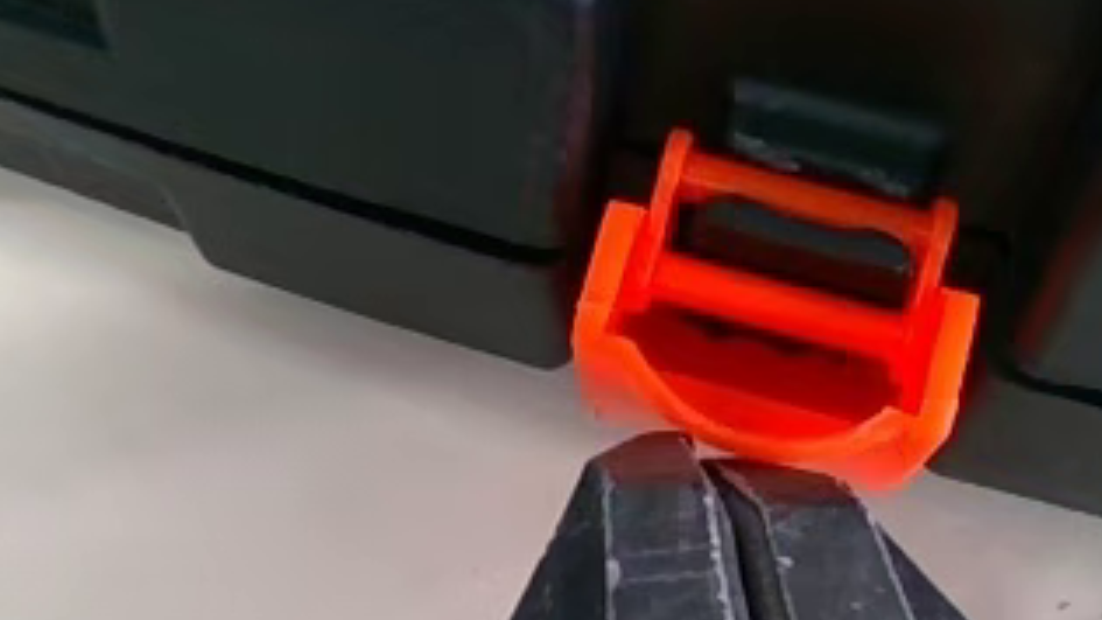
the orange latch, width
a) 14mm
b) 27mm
b
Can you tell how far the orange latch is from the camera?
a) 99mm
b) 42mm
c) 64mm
a
